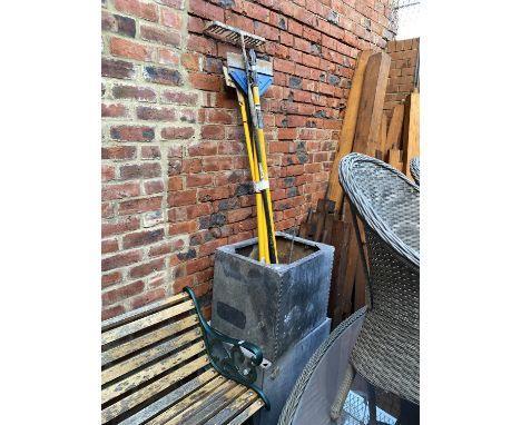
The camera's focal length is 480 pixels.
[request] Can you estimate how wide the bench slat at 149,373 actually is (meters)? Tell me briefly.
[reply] Just about 0.05 metres.
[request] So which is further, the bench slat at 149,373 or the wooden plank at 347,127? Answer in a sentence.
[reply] The wooden plank is deeper.
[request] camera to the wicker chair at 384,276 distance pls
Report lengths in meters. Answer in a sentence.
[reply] I'd say 1.60 metres.
